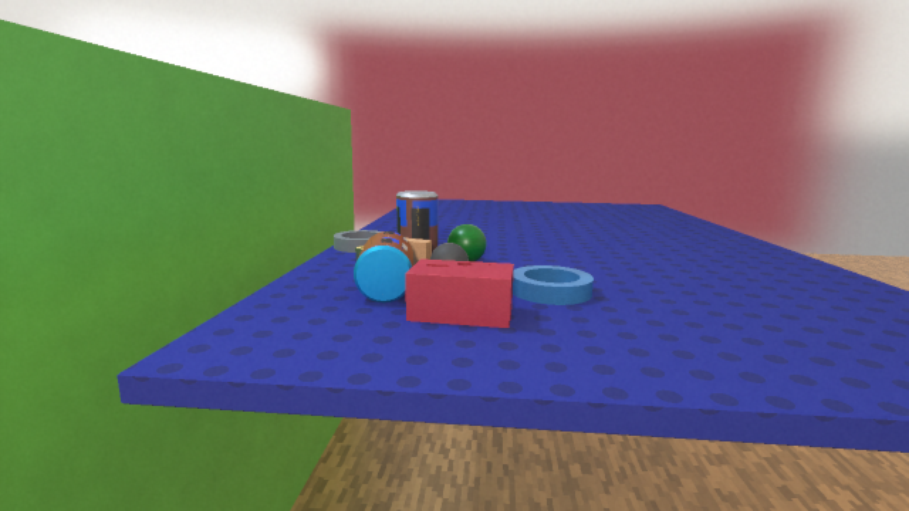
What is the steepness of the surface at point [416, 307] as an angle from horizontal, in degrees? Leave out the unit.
90
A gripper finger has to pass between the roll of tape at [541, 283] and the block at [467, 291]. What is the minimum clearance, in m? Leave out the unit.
0.036
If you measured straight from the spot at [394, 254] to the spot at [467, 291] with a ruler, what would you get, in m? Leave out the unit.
0.116
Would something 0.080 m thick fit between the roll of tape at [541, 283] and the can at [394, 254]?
Yes.
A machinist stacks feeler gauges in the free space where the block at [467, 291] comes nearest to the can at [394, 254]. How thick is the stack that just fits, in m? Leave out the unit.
0.007
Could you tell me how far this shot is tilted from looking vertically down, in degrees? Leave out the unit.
77
